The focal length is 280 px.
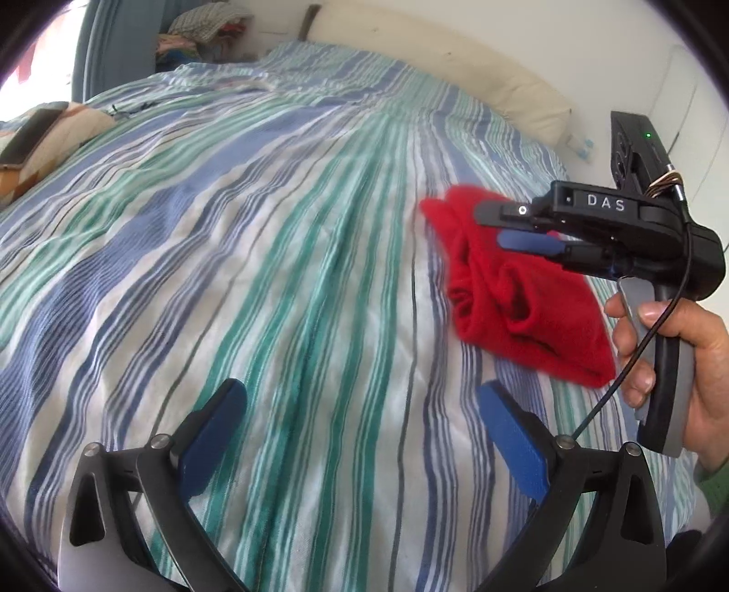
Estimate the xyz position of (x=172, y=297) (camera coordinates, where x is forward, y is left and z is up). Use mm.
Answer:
(134, 107, 3)

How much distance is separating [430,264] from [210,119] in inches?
15.04

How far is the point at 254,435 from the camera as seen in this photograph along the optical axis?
0.106 meters

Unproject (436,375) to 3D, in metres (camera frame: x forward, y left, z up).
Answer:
(0.156, -0.044, -0.043)

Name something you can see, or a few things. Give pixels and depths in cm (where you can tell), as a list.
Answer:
- red garment [523,296]: 19.0 cm
- cream pillow [455,59]
- striped bedspread [273,227]: 19.3 cm

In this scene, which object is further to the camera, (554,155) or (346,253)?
(554,155)

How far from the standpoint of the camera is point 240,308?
0.145 metres

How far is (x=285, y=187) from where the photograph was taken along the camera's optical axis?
233mm

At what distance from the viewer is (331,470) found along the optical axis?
107 mm

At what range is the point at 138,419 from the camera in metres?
0.089

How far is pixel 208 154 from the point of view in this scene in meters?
0.244

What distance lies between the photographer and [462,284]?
0.205 metres

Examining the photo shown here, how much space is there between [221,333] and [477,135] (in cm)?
122.3

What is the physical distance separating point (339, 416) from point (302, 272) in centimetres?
9.3

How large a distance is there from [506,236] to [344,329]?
12.7 centimetres

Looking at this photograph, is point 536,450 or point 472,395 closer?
point 536,450

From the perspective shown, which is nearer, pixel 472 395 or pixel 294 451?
pixel 294 451

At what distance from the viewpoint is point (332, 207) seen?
9.05 inches
